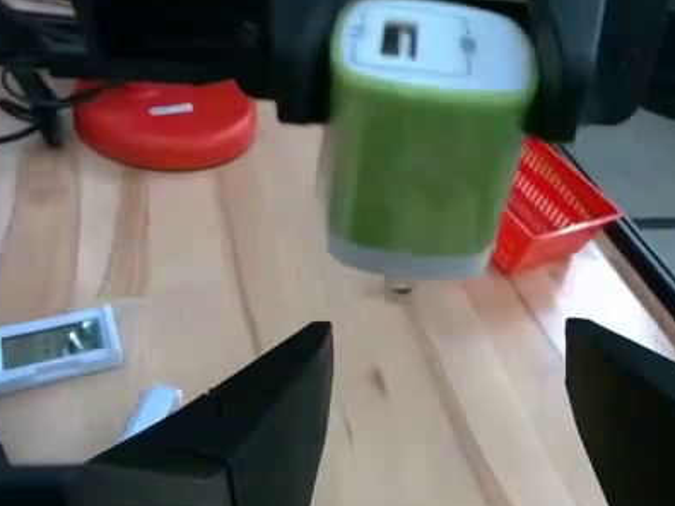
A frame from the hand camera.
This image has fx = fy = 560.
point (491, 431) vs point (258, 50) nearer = point (258, 50)
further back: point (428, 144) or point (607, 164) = point (607, 164)
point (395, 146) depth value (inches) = 3
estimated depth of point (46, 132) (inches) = 18
